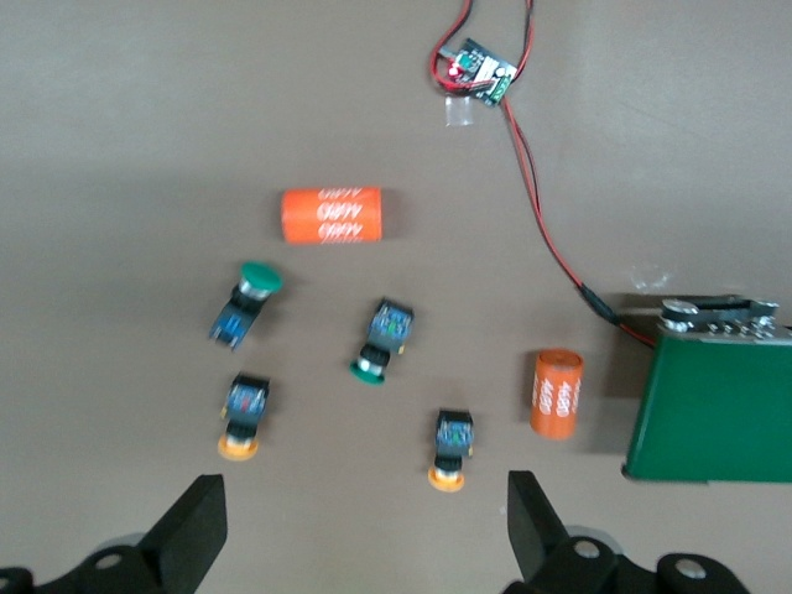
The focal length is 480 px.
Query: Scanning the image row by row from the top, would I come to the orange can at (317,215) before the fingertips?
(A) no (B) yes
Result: (B) yes
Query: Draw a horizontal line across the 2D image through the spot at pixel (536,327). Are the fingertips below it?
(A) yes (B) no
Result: (A) yes
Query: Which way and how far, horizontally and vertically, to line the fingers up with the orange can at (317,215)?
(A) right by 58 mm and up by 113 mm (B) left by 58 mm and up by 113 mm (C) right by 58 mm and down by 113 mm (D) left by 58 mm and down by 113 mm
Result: (B) left by 58 mm and up by 113 mm
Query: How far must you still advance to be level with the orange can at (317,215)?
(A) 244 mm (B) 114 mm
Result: (A) 244 mm
